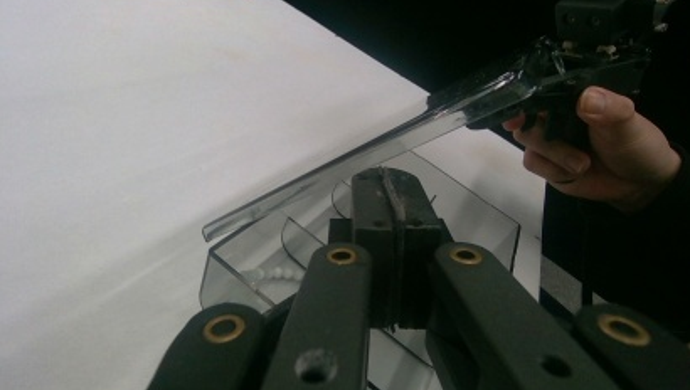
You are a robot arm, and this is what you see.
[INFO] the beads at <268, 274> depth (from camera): 20 cm
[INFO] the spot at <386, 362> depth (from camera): 19 cm
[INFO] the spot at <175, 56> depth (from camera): 33 cm
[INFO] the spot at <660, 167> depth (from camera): 28 cm
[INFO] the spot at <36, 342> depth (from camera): 14 cm
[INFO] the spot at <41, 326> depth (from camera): 14 cm
